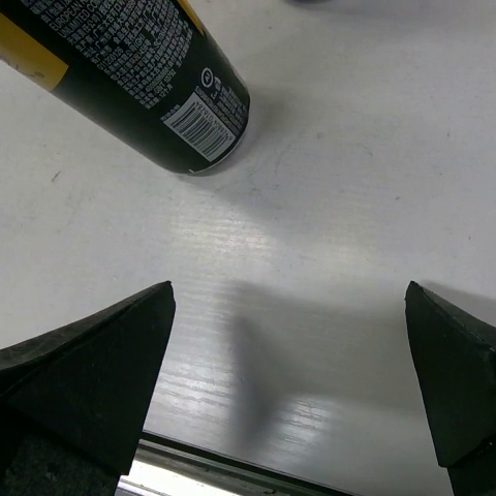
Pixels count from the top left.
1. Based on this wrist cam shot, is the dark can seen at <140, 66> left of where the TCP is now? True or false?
True.
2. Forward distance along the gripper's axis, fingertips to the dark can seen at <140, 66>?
Roughly 44 mm ahead of the tips.
